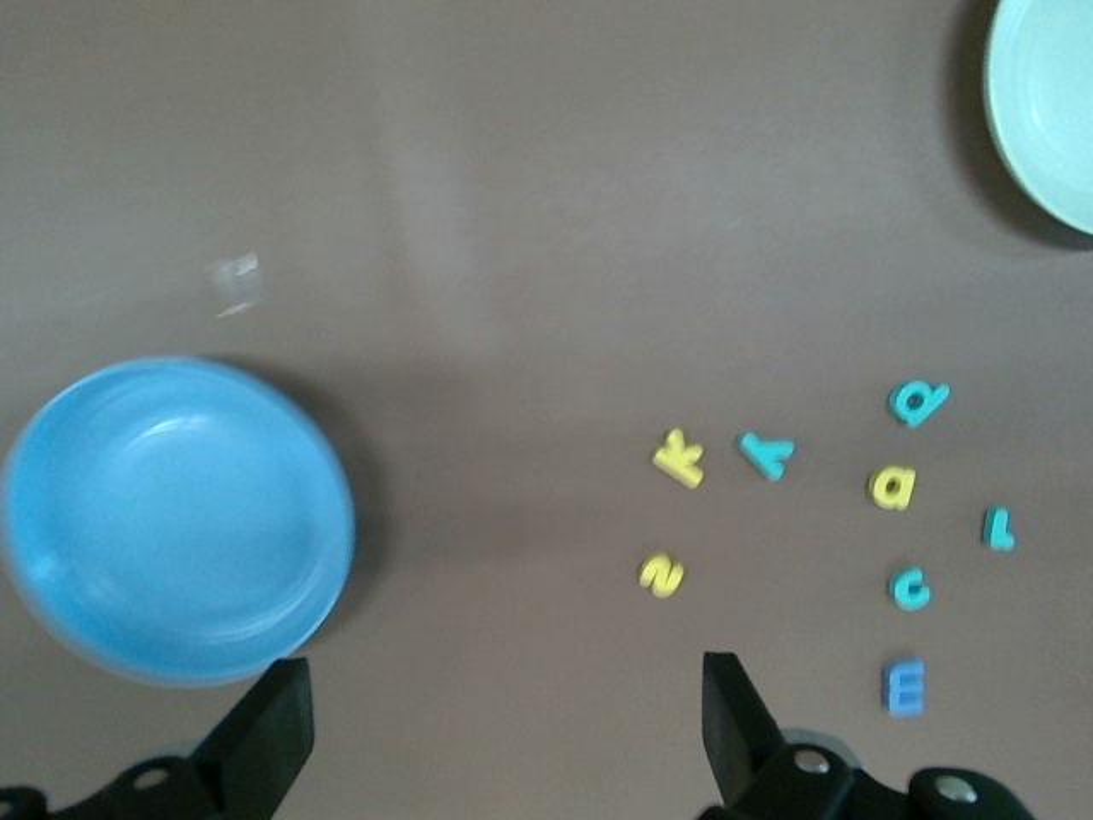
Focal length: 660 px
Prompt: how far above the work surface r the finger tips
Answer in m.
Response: The tips are 0.247 m up.

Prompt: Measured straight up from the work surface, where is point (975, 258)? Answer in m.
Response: It's 0.000 m up.

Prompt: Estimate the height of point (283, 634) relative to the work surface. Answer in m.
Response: It's 0.018 m up.

